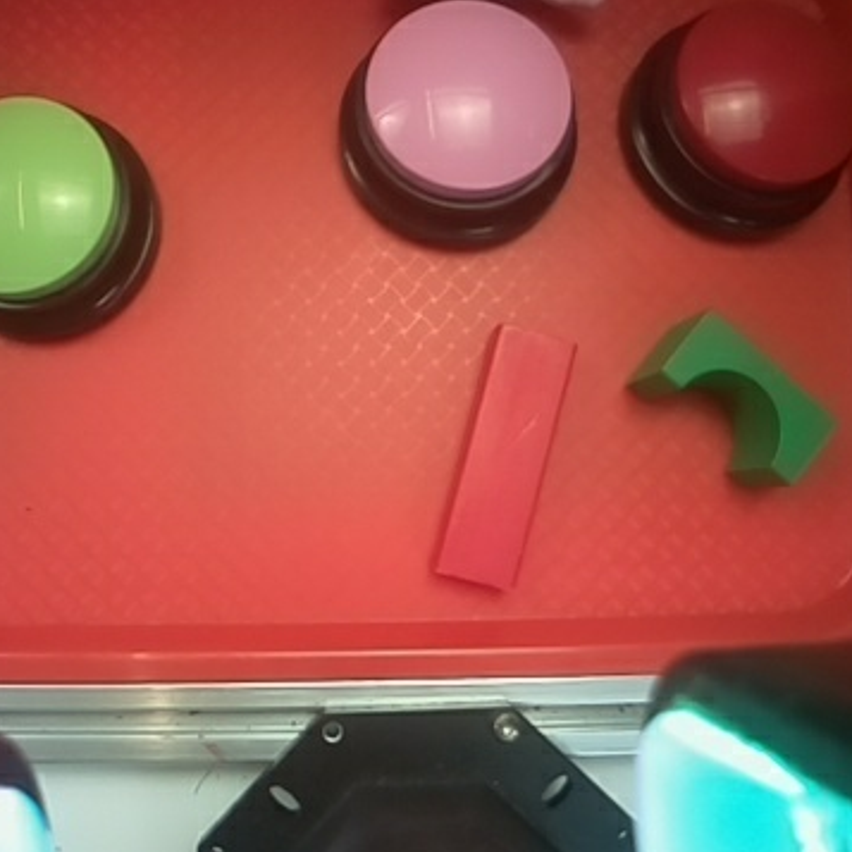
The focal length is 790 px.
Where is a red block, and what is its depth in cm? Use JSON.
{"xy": [507, 457], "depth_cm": 27.3}
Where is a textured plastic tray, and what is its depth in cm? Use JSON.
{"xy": [220, 557], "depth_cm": 28.4}
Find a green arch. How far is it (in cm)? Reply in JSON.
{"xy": [736, 394], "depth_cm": 28.0}
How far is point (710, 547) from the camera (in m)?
0.289
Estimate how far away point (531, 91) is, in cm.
25.7
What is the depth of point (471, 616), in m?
0.286
